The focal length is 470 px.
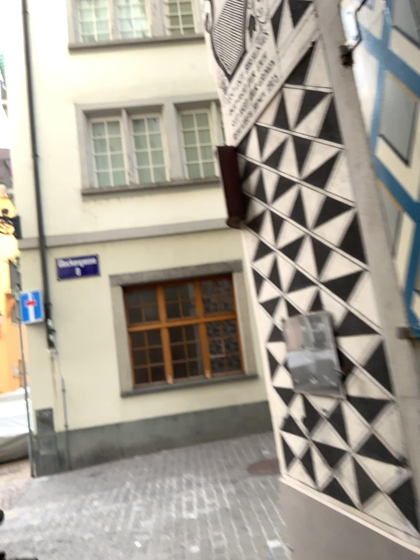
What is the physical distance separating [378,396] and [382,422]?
0.35ft

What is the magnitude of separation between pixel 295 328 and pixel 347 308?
21.0 inches

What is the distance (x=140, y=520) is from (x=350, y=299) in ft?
12.1

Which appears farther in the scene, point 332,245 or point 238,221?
point 238,221

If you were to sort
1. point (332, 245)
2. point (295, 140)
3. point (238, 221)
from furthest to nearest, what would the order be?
1. point (238, 221)
2. point (295, 140)
3. point (332, 245)

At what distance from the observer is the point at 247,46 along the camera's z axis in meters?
2.84

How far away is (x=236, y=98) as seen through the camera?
3061 millimetres

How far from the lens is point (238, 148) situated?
3113 mm

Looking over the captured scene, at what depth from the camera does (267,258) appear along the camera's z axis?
113 inches

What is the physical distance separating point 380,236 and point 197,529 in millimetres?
3504

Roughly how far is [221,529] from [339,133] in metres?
3.57

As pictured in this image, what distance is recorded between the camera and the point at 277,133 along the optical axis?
259 cm

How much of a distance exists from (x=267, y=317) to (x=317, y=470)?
0.94 m

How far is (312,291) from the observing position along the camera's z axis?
238cm

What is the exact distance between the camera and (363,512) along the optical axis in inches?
83.4

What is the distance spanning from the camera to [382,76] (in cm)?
172

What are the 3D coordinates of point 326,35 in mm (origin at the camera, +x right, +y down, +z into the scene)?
(500, -1057, 2055)

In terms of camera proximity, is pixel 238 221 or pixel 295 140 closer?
pixel 295 140

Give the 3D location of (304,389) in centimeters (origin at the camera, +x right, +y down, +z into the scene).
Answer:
(50, 60, 256)

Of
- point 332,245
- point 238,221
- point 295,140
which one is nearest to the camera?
point 332,245

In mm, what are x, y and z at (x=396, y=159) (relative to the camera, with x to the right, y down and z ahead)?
(662, -425, 1692)

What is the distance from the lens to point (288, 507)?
2830 mm
